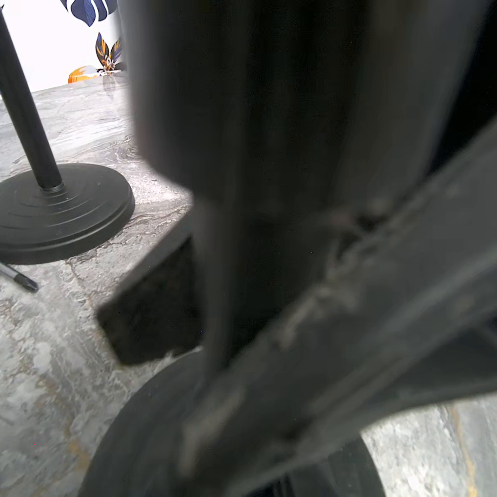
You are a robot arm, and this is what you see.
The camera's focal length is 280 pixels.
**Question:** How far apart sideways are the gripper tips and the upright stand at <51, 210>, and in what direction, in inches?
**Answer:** Left: 5.3 in.

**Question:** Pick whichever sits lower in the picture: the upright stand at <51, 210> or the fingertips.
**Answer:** The fingertips.

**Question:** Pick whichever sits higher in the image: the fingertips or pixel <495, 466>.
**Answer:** The fingertips.

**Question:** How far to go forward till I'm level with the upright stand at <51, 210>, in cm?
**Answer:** 12.2 cm.

